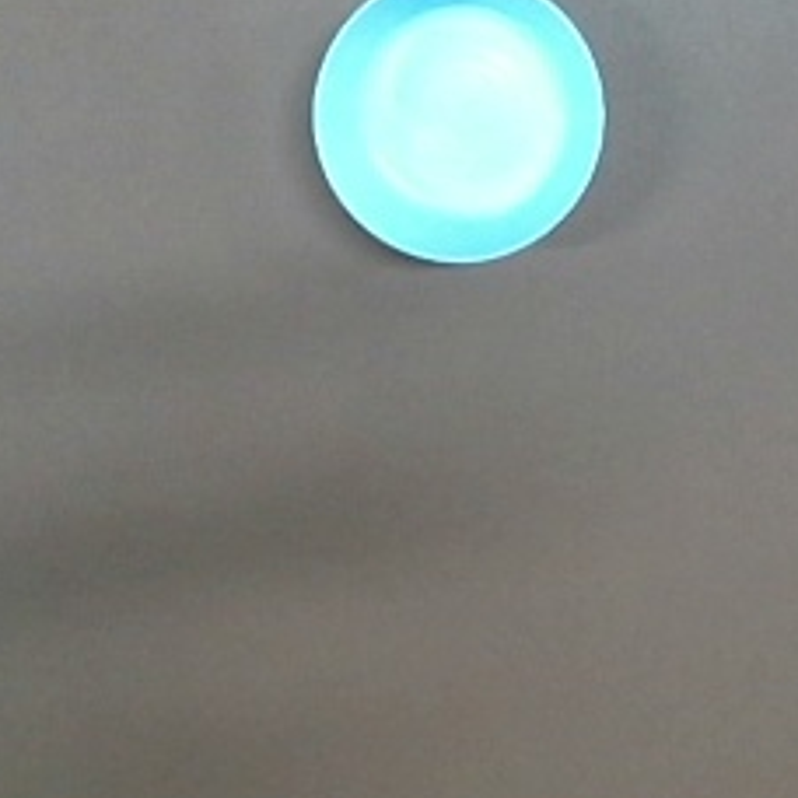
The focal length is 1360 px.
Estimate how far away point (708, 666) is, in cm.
65.4
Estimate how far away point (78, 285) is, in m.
0.62
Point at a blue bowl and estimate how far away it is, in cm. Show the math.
Pixel: (460, 117)
Endpoints: (309, 117), (607, 117)
Size in the image = 607 − 309 = 298 px
Physical size ≈ 12.7 cm
Depth = focal length × physical size / size in the image = 1360 × 12.7 / 298 = 58.0 cm
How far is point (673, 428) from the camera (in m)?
0.63
